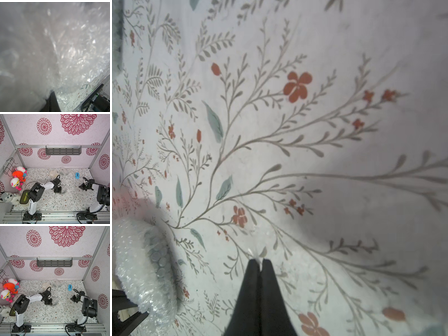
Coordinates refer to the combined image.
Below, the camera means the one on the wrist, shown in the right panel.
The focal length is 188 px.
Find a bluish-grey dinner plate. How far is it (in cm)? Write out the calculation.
Position in the image: (159, 256)
Edge pixels: (120, 284), (172, 265)
Span in the image = sqrt((172 - 120)^2 + (284 - 265)^2) = 55 px
Actual span ≈ 6.4 cm
Distance from the camera = focal length * actual span / span in the image = 188 * 6.4 / 55 = 21.9 cm
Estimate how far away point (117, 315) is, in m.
0.26
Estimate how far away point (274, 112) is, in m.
0.10
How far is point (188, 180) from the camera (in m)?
0.18
